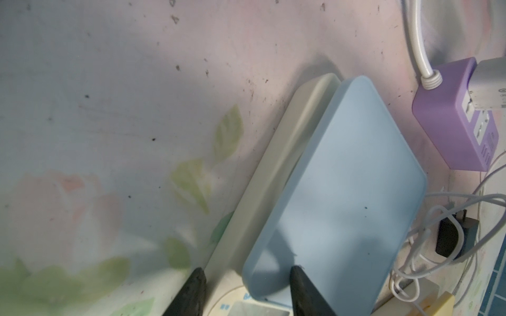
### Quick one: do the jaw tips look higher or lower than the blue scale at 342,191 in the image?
Lower.

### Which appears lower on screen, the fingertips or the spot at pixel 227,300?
The spot at pixel 227,300.

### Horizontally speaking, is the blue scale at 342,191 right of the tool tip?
Yes.

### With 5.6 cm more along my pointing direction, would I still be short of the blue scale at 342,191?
No.

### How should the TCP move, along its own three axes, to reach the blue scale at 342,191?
Right 5.6 cm, then up 2.9 cm, then forward 2.6 cm.

